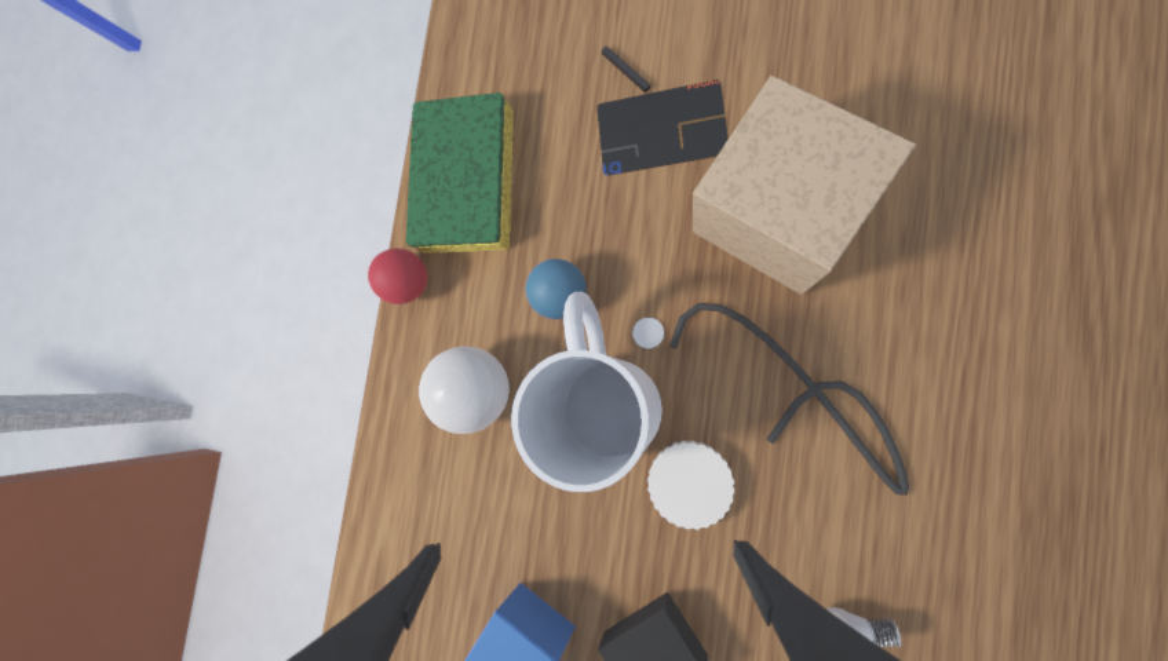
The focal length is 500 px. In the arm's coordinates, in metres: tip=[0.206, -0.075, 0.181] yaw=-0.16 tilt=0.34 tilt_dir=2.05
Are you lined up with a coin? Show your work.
Coin: pixel (648, 332)
Going straight down, the gripper lands at: (652, 446)
Error right in the image ≈ -0.001 m
Error up in the image ≈ 0.074 m
Image right, in the arm's axes = (cos(yaw), sin(yaw)) = (cos(-0.16), sin(-0.16)) = (0.987, -0.159)
Image up, in the arm's axes = (-sin(yaw), cos(yaw)) = (0.159, 0.987)
Move = error right × image right + error up × image up = -0.001 × (0.987, -0.159) + 0.074 × (0.159, 0.987) = (0.011, 0.073) m
New position = tip + move = (0.206, -0.075) + (0.011, 0.073) = (0.217, -0.002) m
Length of the move = √(0.011² + 0.073²) = 0.074 m
Lined up (within 0.02 m)? 0.074 ≥ 0.02, so no
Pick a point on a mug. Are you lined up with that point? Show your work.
Mug: pixel (584, 409)
Going straight down, the gripper lands at: (652, 446)
Error right in the image ≈ -0.043 m
Error up in the image ≈ 0.023 m
Image right, in the arm's axes = (cos(yaw), sin(yaw)) = (cos(-0.16), sin(-0.16)) = (0.987, -0.159)
Image up, in the arm's axes = (-sin(yaw), cos(yaw)) = (0.159, 0.987)
Move = error right × image right + error up × image up = -0.043 × (0.987, -0.159) + 0.023 × (0.159, 0.987) = (-0.039, 0.030) m
New position = tip + move = (0.206, -0.075) + (-0.039, 0.030) = (0.167, -0.045) m
Length of the move = √((-0.039)² + 0.030²) = 0.049 m
Lined up (within 0.02 m)? 0.049 ≥ 0.02, so no
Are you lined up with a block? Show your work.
Block: pixel (653, 635)
Going straight down, the gripper lands at: (652, 446)
Error right in the image ≈ 0.000 m
Error up in the image ≈ -0.105 m
Image right, in the arm's axes = (cos(yaw), sin(yaw)) = (cos(-0.16), sin(-0.16)) = (0.987, -0.159)
Image up, in the arm's axes = (-sin(yaw), cos(yaw)) = (0.159, 0.987)
Move = error right × image right + error up × image up = 0.000 × (0.987, -0.159) + (-0.105) × (0.159, 0.987) = (-0.017, -0.104) m
New position = tip + move = (0.206, -0.075) + (-0.017, -0.104) = (0.189, -0.179) m
Length of the move = √((-0.017)² + (-0.104)²) = 0.105 m
Lined up (within 0.02 m)? 0.105 ≥ 0.02, so no
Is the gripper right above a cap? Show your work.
Cap: pixel (690, 485)
Going straight down, the gripper lands at: (652, 446)
Error right in the image ≈ 0.024 m
Error up in the image ≈ -0.021 m
Image right, in the arm's axes = (cos(yaw), sin(yaw)) = (cos(-0.16), sin(-0.16)) = (0.987, -0.159)
Image up, in the arm's axes = (-sin(yaw), cos(yaw)) = (0.159, 0.987)
Move = error right × image right + error up × image up = 0.024 × (0.987, -0.159) + (-0.021) × (0.159, 0.987) = (0.020, -0.025) m
New position = tip + move = (0.206, -0.075) + (0.020, -0.025) = (0.226, -0.100) m
Length of the move = √(0.020² + (-0.025)²) = 0.032 m
Lined up (within 0.02 m)? 0.032 ≥ 0.02, so no
